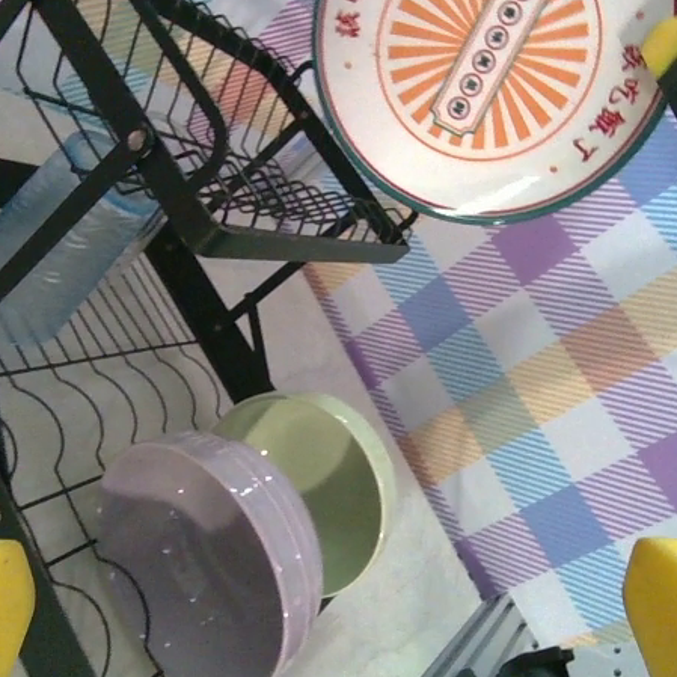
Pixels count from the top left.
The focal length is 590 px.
Taken left-right from the claw, the pale green bowl @ 311,434 is located 0.8 cm left.
The separation between the fingertips and the round lavender bowl @ 207,534 measures 31.3 cm.
With respect to the gripper tips, the lateral displacement of the dish rack @ 20,427 is 19.6 cm left.
For the fingertips to be even with the dish rack @ 20,427, the arm must advance 25.3 cm.
